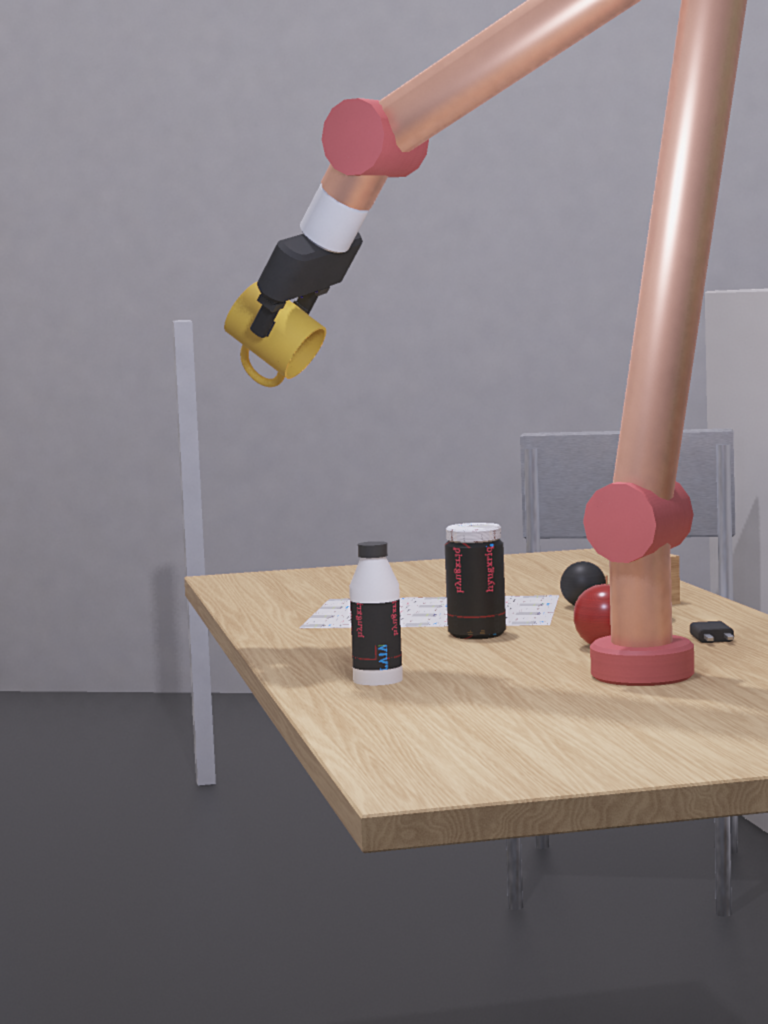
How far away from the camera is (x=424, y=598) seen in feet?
7.877

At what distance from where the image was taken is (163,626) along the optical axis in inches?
215.99

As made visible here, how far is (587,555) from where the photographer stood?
107.45 inches

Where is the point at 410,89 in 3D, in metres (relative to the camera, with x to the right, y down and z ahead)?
(0.027, -0.429, 1.901)

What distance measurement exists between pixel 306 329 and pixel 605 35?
10.602 ft

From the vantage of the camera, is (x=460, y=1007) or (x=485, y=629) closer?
(x=485, y=629)

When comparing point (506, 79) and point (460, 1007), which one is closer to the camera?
point (506, 79)

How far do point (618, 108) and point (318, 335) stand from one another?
3.148 m

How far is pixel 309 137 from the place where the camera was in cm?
521.8

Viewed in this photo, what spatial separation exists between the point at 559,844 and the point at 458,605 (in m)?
1.861

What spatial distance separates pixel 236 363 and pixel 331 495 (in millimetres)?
465

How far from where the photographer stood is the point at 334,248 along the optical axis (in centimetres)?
199.8

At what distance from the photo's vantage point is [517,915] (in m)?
3.422

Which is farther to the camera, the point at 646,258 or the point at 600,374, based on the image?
the point at 600,374

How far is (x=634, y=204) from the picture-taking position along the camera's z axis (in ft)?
16.568

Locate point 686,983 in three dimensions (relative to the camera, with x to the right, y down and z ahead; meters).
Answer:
(0.494, 0.771, 3.057)

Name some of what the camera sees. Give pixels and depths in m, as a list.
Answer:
- mug [282, 342]: 2.040 m
- jar [475, 581]: 2.091 m

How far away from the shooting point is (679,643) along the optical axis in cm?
185.2
